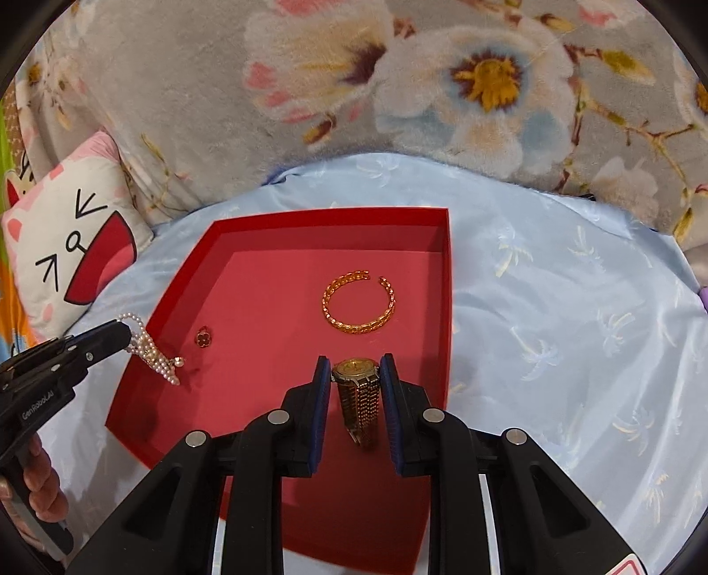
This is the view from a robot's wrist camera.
### Which is nearer in depth, the gold watch at (359, 389) or pixel (438, 291)?
gold watch at (359, 389)

### Which is nearer in depth, pixel (190, 420) or pixel (544, 218)?
pixel (190, 420)

### Which is nearer in depth, pixel (310, 442) or pixel (474, 225)?
pixel (310, 442)

